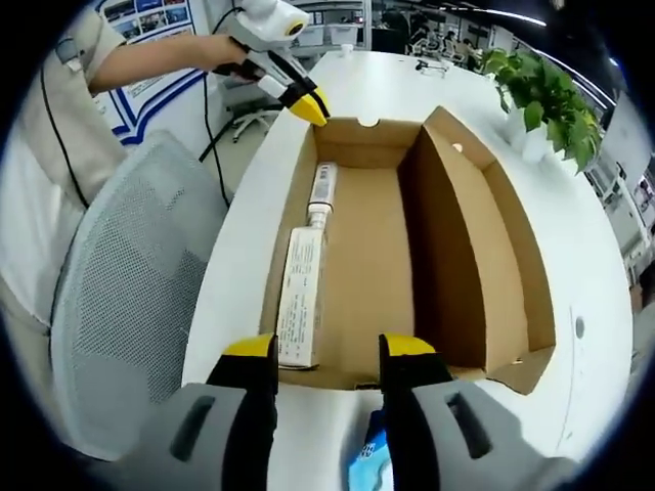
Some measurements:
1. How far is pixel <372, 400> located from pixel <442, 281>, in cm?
around 13.4 centimeters
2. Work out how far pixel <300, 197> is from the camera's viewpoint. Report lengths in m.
around 0.222 meters
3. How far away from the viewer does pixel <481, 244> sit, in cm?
around 15.4 centimeters
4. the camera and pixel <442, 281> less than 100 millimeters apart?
no
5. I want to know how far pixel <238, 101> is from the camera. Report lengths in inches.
around 58.7 inches
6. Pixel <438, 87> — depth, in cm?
around 57.9 centimeters
